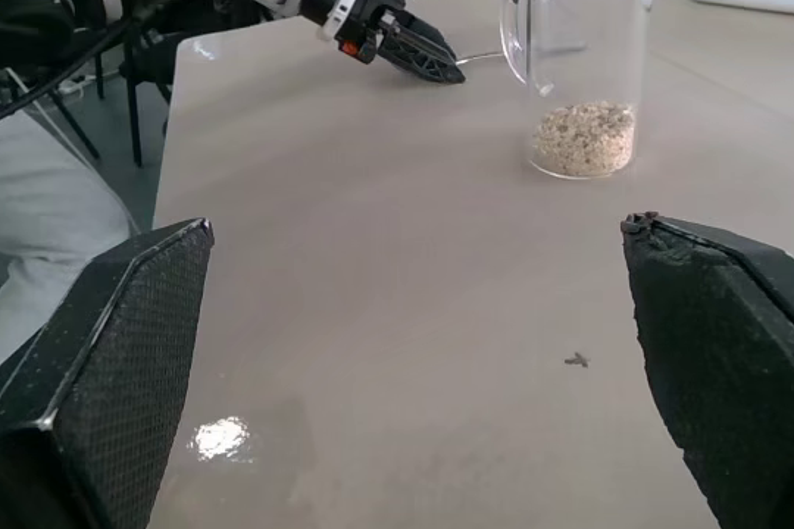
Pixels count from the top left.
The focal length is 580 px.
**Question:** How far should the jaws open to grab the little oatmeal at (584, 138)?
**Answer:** Somewhere near 5.3 cm.

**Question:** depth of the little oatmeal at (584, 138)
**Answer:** I'd estimate 30.7 cm.

